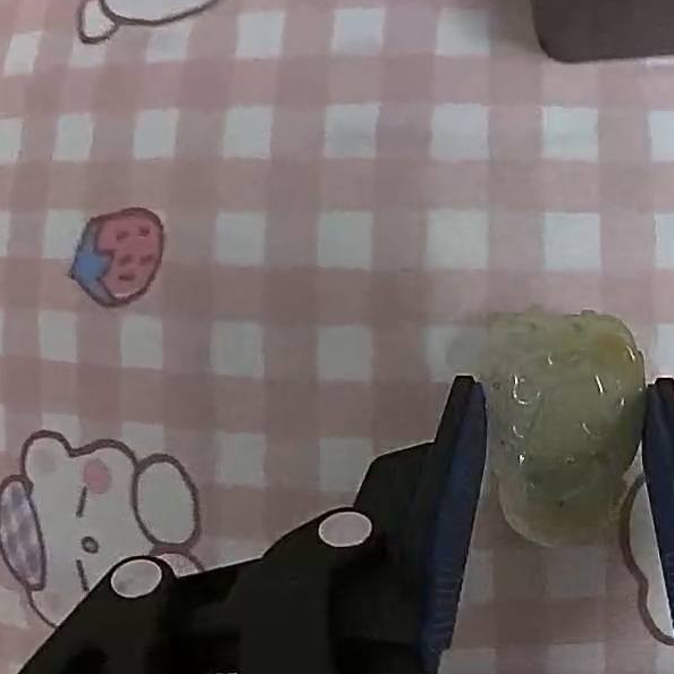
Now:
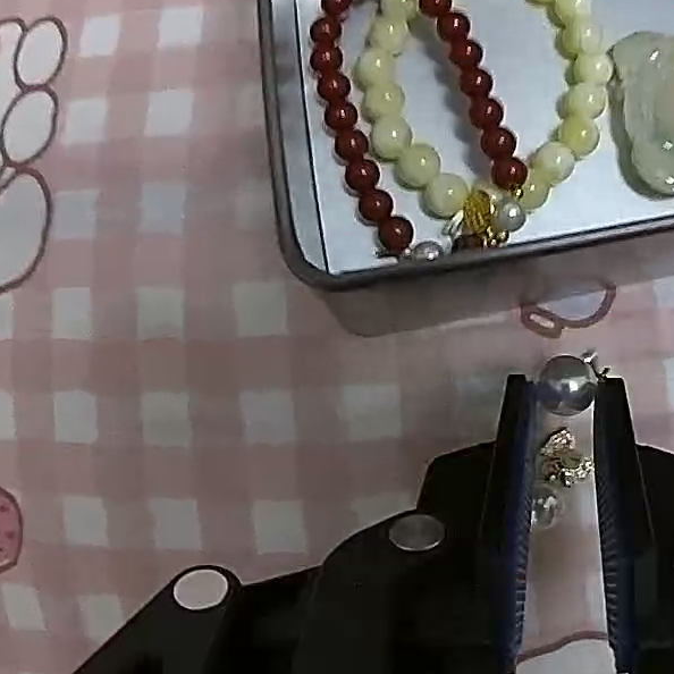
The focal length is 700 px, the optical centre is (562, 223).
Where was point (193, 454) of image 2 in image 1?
[376, 166]
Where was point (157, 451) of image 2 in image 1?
[336, 162]
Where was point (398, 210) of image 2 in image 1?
out of view
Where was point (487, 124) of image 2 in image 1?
out of view
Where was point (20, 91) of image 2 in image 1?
out of view
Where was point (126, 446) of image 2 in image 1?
[302, 158]
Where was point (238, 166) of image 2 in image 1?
out of view
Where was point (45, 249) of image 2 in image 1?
out of view
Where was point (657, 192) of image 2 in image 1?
out of view
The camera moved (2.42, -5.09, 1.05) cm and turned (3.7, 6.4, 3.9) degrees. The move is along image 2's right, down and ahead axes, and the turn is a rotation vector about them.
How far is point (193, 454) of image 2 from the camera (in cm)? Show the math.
Same point in image 1: (376, 166)
Lens distortion: too large to triangulate
Depth ≈ 13.3 cm
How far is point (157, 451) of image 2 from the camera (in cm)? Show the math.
Same point in image 1: (336, 162)
Lens distortion: too large to triangulate
Depth ≈ 13.1 cm
